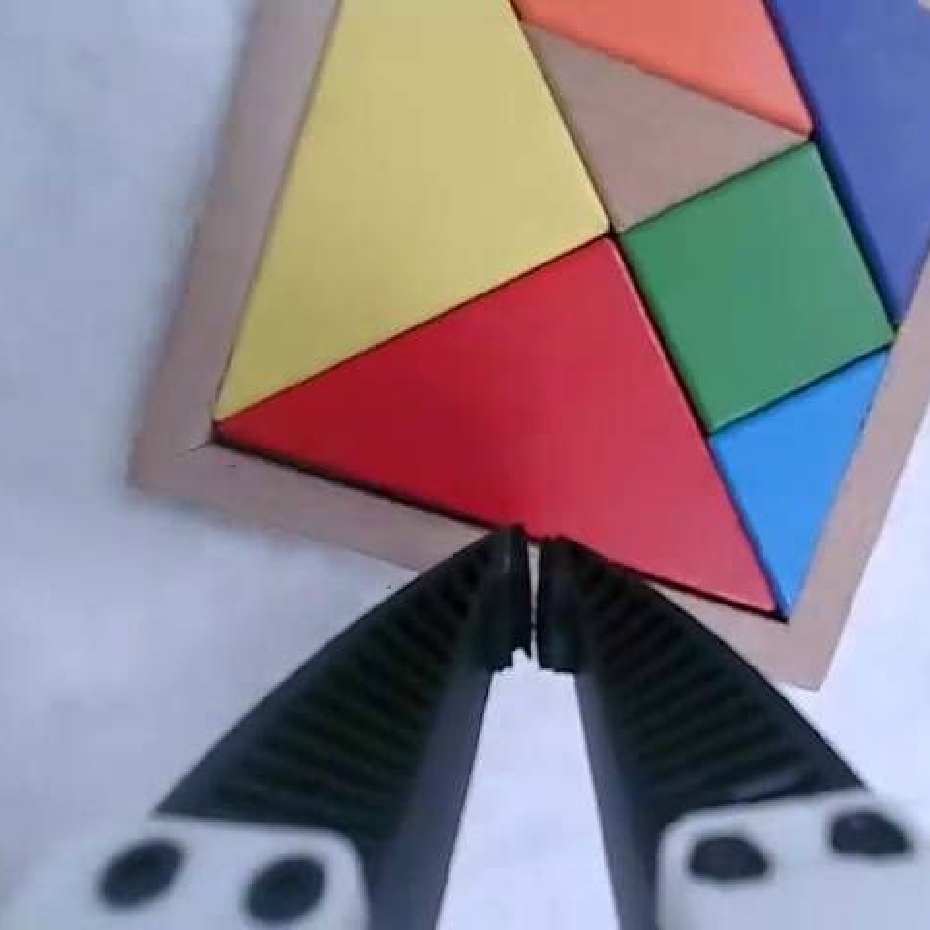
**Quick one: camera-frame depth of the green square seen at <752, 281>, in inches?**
~6 inches

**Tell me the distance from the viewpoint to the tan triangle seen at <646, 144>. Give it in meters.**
~0.15 meters

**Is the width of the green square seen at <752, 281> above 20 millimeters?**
Yes

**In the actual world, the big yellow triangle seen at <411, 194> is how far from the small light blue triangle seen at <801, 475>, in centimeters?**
~8 centimeters

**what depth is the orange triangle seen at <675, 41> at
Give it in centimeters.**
~15 centimeters

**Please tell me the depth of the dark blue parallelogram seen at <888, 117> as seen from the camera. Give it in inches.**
~6 inches

